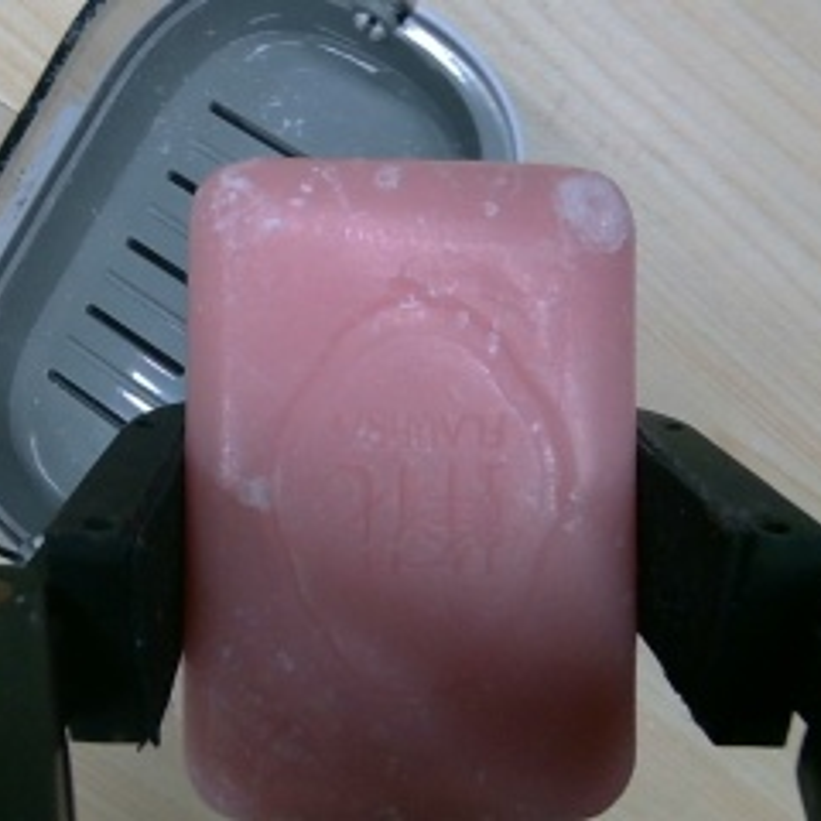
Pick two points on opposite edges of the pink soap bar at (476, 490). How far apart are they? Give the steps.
Physical size ~ 4.8 cm
Edges: (191, 488), (632, 492)
Size in the image = sqrt((632 - 191)**2 + (492 - 488)**2) = 441 px
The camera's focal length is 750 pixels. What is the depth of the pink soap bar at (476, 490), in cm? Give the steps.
Depth = focal length * physical size / size in the image = 750 * 4.8 / 441 = 8.2 cm
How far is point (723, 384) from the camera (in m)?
0.20
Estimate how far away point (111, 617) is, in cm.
6.9
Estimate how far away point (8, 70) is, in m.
0.17
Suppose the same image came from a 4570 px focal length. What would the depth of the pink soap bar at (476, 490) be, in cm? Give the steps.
Depth = focal length * physical size / size in the image = 4570 * 4.8 / 441 = 49.7 cm
